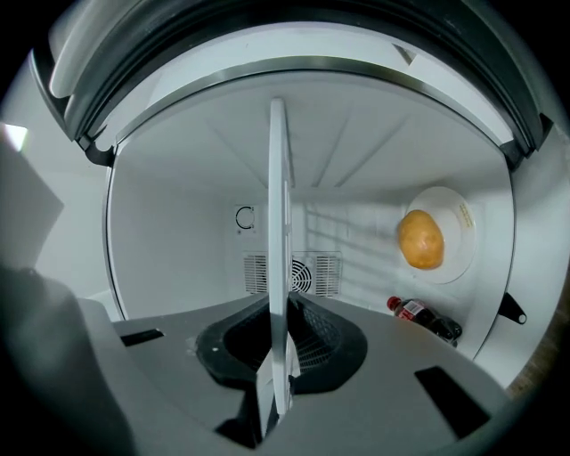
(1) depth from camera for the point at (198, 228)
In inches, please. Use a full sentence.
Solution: Relative to the camera, the point at (198, 228) sits at a depth of 8.4 in.
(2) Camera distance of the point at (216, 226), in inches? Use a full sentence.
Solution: Seen from the camera, the point at (216, 226) lies at a depth of 10.2 in.
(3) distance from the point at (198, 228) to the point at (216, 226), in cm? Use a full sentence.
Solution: The segment joining the point at (198, 228) and the point at (216, 226) has a length of 4.8 cm.
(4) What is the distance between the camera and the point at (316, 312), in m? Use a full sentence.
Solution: Relative to the camera, the point at (316, 312) sits at a depth of 0.071 m.
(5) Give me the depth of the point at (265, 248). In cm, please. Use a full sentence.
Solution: The camera is separated from the point at (265, 248) by 28.0 cm.
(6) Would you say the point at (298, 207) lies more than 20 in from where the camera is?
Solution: nope
